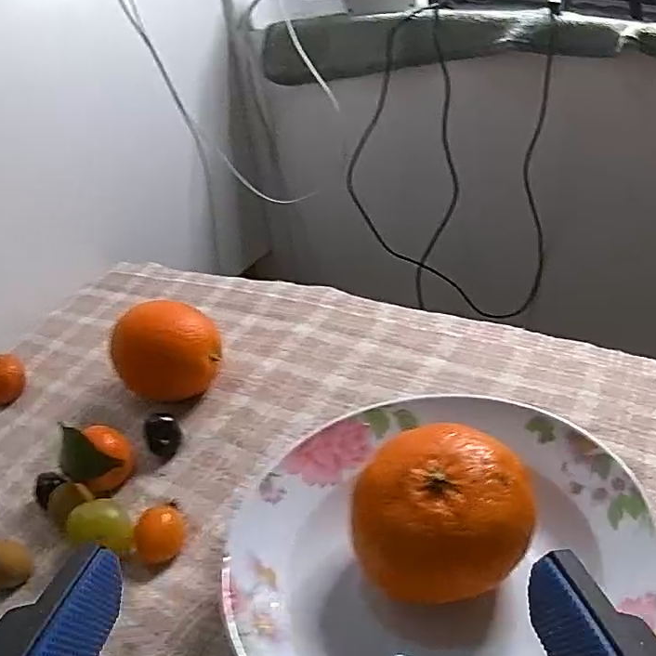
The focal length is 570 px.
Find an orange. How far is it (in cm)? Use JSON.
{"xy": [443, 511], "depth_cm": 19.4}
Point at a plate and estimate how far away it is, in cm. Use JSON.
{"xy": [620, 545], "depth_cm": 20.7}
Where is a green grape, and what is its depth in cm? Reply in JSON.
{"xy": [99, 522], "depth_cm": 26.0}
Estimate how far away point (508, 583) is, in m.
0.224
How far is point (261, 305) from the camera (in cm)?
43.6
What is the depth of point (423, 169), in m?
0.593
